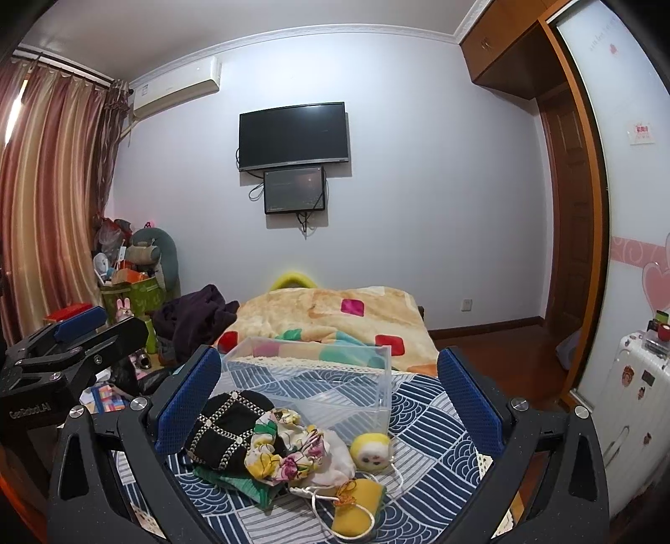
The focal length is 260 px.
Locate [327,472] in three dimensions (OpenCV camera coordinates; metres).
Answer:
(0.000, 0.181, 0.191)

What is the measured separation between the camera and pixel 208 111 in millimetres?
1505

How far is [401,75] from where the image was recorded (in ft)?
4.59

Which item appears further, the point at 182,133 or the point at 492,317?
the point at 492,317

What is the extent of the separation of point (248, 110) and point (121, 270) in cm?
139.6

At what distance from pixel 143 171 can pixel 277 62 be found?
4.495ft

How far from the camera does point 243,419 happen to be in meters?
0.25

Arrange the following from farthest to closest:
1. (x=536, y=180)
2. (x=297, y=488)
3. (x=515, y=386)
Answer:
(x=536, y=180)
(x=515, y=386)
(x=297, y=488)

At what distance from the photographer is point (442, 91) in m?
1.41

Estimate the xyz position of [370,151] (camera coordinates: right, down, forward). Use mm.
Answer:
(280, -832, 1545)

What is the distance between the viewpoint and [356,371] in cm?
45.3

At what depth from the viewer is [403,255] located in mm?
1684

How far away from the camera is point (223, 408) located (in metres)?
0.25

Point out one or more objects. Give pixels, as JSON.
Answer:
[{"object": "yellow tasselled pouch", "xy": [358, 509]}]

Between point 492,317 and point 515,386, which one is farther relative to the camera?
point 492,317

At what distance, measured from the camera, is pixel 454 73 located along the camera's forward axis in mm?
1358

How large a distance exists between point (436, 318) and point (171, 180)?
2.25 metres

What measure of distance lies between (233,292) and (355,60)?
1956 millimetres
